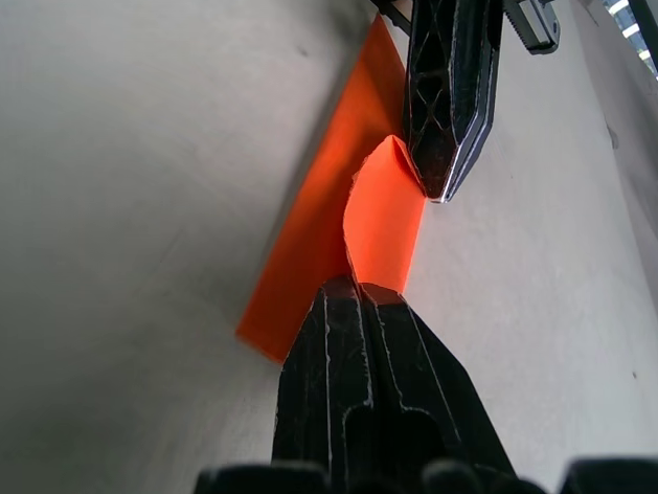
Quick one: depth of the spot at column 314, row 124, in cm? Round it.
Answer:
12 cm
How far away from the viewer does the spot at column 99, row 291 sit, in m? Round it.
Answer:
0.07 m
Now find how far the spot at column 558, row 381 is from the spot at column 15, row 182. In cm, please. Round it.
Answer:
19 cm
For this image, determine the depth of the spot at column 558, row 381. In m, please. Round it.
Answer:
0.17 m
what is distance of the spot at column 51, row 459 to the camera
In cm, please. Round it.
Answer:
6 cm
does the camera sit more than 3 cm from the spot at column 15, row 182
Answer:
Yes
